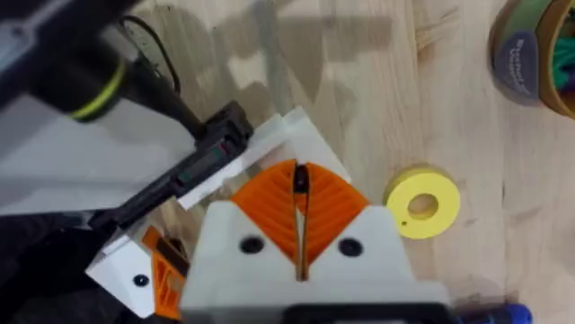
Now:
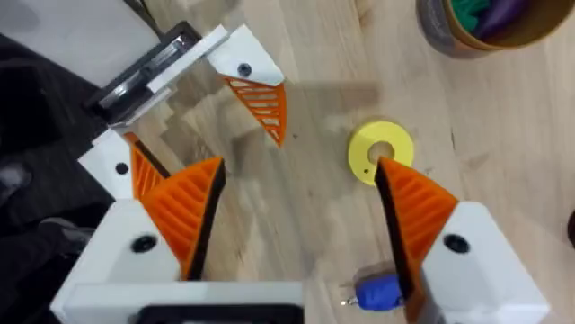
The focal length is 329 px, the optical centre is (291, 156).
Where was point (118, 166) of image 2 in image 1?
[136, 277]
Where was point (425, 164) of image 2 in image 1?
[468, 215]
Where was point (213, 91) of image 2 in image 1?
hidden
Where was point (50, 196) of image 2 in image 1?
hidden
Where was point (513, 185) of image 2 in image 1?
[559, 241]
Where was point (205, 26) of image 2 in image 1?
[230, 52]
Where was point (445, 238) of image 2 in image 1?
on the gripper
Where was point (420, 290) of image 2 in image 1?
on the gripper
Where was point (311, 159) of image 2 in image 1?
hidden
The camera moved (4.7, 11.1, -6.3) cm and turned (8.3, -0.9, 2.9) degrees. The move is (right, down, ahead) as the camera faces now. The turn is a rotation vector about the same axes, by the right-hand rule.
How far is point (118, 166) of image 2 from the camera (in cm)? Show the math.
Match in image 1: (136, 277)
Lens distortion: small
Without the rotation = (136, 277) rotated by (-8.3, 0.9, -2.9) degrees = (140, 342)
Parallax in y = 342 − 166 = 176 px
Pixels from centre = 342 − 156 = 186 px
Depth = (focal length × move down − pixels from centre × move ahead) ÷ parallax = (329 × 11.1 − 186 × (-6.3)) ÷ 176 = (3651.9 − (-1171.8)) ÷ 176 = 4823.7 ÷ 176 = 27.4 cm
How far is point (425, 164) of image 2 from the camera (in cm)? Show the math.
Match in image 1: (468, 215)
Lens distortion: small
Without the rotation = (468, 215) rotated by (-8.3, 0.9, -2.9) degrees = (485, 257)
Parallax in y = 257 − 164 = 93 px
Pixels from centre = 257 − 156 = 101 px
Depth = (focal length × move down − pixels from centre × move ahead) ÷ parallax = (329 × 11.1 − 101 × (-6.3)) ÷ 93 = (3651.9 − (-636.3)) ÷ 93 = 4288.2 ÷ 93 = 46.1 cm
